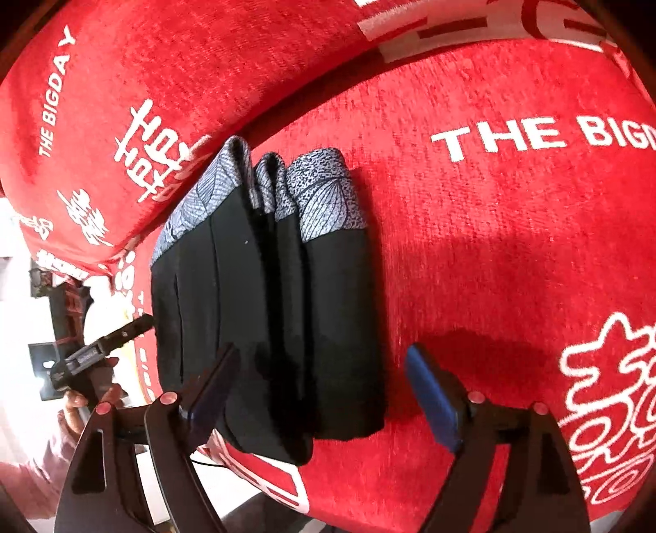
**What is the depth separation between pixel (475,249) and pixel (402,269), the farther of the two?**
2.5 cm

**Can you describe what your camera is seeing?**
A folded dark garment with a patterned grey band lies on red fabric printed with white lettering and drawings, with my dark gripper jaws at the bottom and a person's hand near another device at the left.

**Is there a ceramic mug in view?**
No, I don't see a ceramic mug.

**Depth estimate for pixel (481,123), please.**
11.7 cm

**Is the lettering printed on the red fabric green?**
No, the lettering on the red fabric is white.

